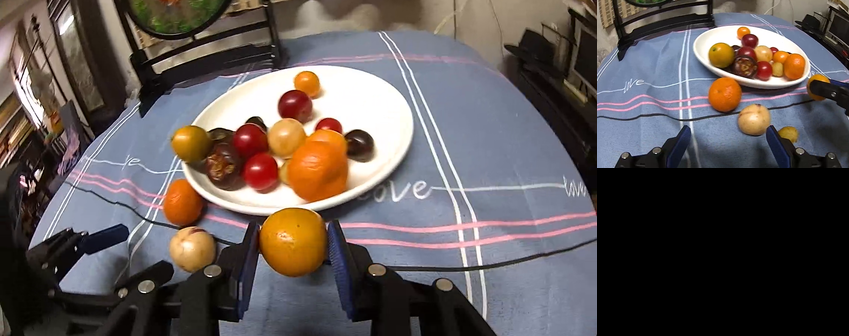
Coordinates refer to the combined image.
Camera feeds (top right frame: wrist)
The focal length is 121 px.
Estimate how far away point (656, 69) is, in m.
0.22
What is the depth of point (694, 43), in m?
0.22
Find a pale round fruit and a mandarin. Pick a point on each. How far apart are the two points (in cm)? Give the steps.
Pale round fruit: pixel (754, 119), depth ~ 13.1 cm
Mandarin: pixel (724, 94), depth ~ 14.5 cm
Gap across the image ~ 4.4 cm
Depth gap = 14.5 - 13.1 = 1.4 cm
Straight-line distance = sqrt(gap across the image**2 + depth gap**2) = sqrt(4.4**2 + 1.4**2) = 4.6 cm
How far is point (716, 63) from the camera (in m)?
0.16
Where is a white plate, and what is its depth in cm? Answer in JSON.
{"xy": [704, 38], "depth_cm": 25.8}
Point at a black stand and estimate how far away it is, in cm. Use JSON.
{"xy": [666, 25], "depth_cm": 32.6}
